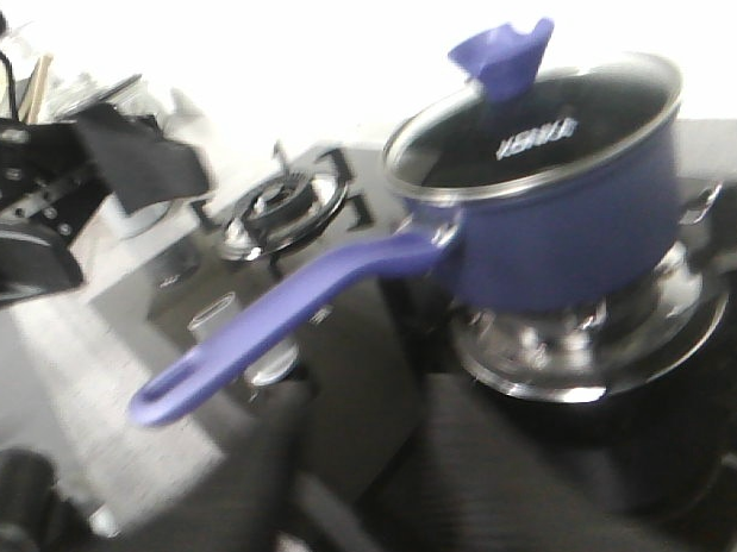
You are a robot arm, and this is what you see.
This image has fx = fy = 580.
**In this picture, how far from the camera is the surface at (666, 481)? Report lengths in millimeters.**
approx. 296 mm

**Tell me the distance from the camera to the pot located at (567, 217). Report lengths in millimeters.**
approx. 265 mm

**How far is the blue knob located at (504, 55) from me, looking through this camera? Report lengths in millimeters.**
approx. 271 mm

**Estimate how far from the lens the surface at (679, 524) is. Report lengths in millimeters.**
approx. 280 mm

**how far past the surface at (405, 488) is the surface at (483, 349), depth-wise
Report lengths in millimeters.**
approx. 54 mm

